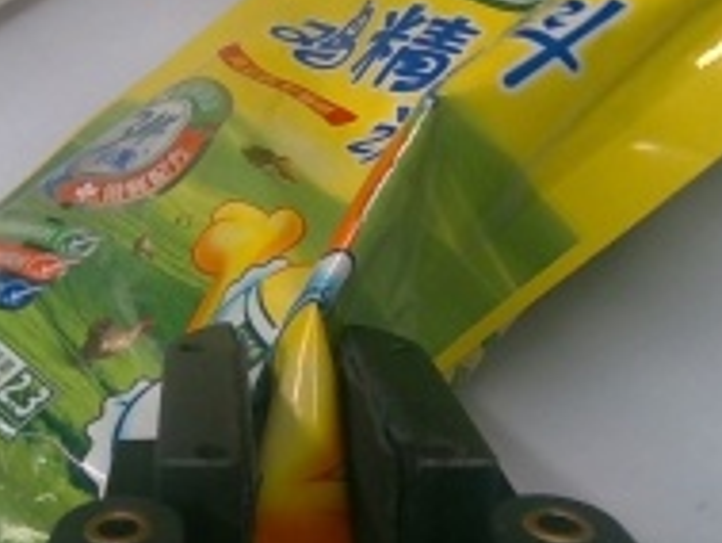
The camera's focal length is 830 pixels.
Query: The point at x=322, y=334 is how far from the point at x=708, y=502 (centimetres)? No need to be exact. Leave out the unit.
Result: 7
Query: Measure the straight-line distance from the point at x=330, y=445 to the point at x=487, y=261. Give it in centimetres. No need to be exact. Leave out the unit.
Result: 4
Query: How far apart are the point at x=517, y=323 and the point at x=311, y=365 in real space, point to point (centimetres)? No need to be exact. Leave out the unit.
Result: 7
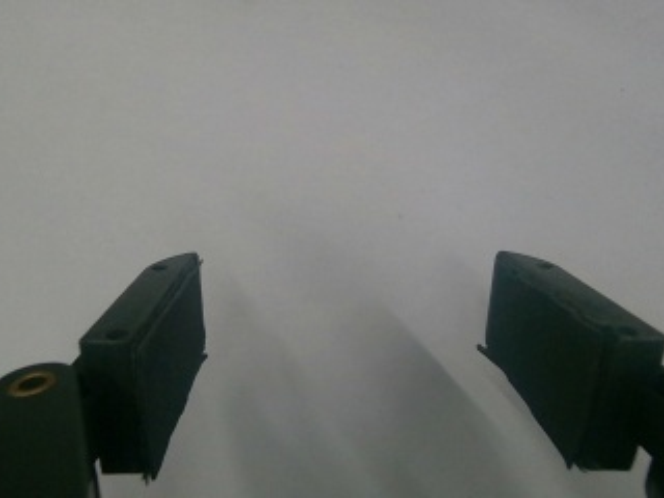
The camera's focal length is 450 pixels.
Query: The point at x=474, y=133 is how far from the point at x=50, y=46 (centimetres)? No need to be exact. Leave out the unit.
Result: 18
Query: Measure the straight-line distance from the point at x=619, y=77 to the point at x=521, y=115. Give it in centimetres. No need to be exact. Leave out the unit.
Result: 5
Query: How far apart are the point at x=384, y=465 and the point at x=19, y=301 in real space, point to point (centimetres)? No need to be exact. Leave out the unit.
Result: 11
